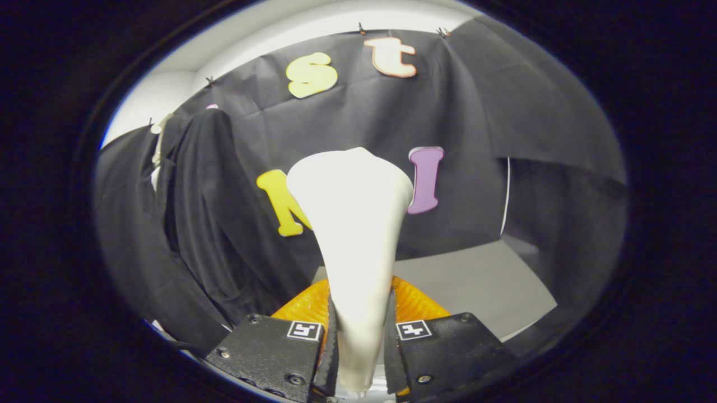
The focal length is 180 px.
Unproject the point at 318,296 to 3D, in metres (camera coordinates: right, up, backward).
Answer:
(-0.029, -0.069, -0.099)

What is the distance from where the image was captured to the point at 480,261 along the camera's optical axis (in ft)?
1.168

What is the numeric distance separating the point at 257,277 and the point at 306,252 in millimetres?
504

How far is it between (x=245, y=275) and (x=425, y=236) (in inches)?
28.38

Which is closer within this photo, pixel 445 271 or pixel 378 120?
pixel 445 271

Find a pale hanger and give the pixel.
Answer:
[159,140]

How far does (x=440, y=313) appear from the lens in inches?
2.98

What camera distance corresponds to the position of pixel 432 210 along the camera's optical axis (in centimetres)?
72.8

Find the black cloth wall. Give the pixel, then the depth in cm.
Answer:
(358, 117), 55.8 cm

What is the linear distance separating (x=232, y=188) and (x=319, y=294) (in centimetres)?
21.2

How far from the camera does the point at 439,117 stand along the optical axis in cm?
56.2

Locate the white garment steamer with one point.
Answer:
[353,224]

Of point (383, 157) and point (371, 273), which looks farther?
point (383, 157)

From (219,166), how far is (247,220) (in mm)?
103

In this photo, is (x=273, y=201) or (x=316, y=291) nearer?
(x=316, y=291)

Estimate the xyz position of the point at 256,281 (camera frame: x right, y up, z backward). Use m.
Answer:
(-0.185, -0.154, -0.244)

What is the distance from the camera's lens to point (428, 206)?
0.723m

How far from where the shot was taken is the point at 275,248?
0.899 ft

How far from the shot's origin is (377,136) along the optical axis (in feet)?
1.923

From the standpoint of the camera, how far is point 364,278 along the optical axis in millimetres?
101

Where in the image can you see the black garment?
(196, 212)
